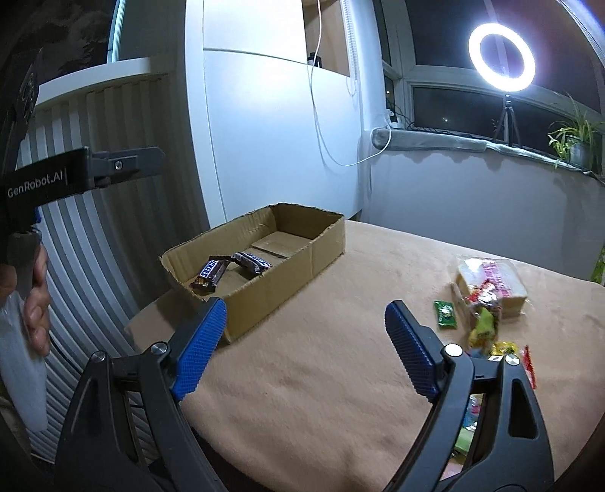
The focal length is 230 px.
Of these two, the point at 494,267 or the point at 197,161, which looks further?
the point at 197,161

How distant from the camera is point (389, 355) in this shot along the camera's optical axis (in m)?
0.204

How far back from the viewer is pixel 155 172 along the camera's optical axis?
13.0 cm

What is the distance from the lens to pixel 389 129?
0.739 metres

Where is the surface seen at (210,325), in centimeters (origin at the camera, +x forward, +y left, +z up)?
(9.0, 4.0, -3.7)

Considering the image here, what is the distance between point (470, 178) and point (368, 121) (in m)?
0.447

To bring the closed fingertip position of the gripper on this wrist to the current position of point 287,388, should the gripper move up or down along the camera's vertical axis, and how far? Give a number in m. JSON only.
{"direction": "down", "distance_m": 0.102}

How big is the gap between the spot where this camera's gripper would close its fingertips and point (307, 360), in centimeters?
11.9

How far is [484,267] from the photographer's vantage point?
0.245 metres

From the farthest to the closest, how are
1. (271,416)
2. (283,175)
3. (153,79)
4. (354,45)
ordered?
(354,45), (283,175), (153,79), (271,416)

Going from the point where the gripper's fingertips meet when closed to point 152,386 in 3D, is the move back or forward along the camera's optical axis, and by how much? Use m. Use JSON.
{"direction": "back", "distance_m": 0.080}

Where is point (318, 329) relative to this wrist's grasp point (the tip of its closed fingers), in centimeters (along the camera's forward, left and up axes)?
(11.9, -1.5, -6.5)

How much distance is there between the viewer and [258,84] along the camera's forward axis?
0.401 m

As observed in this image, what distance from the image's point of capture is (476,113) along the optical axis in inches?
39.53

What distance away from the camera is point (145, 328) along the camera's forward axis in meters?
0.251

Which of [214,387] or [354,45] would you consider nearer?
[214,387]

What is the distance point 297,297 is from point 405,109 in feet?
4.882

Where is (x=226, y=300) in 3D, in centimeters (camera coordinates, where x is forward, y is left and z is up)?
(21.2, 7.5, -5.9)

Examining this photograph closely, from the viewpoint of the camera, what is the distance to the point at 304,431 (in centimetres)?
14.3

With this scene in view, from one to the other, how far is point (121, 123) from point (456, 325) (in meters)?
0.628

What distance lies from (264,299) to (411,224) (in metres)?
0.743

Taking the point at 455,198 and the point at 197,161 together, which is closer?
the point at 197,161

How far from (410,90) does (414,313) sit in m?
1.525

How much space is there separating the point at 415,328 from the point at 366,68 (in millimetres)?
1003

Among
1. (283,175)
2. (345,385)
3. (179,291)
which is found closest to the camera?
(345,385)

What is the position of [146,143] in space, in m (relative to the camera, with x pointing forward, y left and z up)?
(0.363, 0.316, 0.192)

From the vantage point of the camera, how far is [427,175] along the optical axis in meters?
0.719
